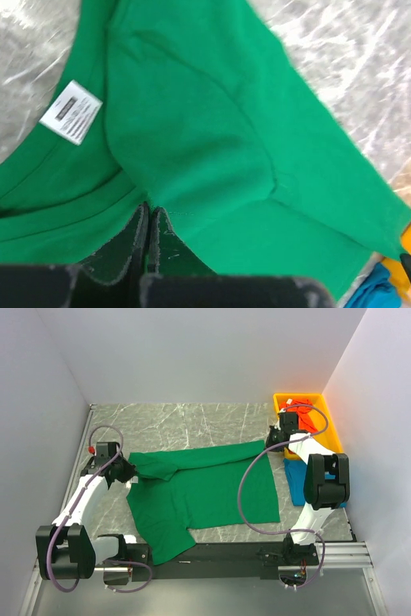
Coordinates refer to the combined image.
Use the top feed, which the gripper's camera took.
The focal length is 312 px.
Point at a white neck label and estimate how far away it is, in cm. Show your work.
Position in the image: (72, 113)
Edge pixels: (58, 134), (90, 93)
Span in pixels = √((90 − 58)² + (134 − 93)²) = 52 px
True span ≈ 3.2 cm
Distance = focal length × true span ÷ span in pixels = 312 × 3.2 ÷ 52 = 19.2 cm
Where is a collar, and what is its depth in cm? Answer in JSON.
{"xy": [71, 207], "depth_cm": 21.7}
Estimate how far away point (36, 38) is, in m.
0.172
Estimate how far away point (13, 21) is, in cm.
16.4
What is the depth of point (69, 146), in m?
0.201
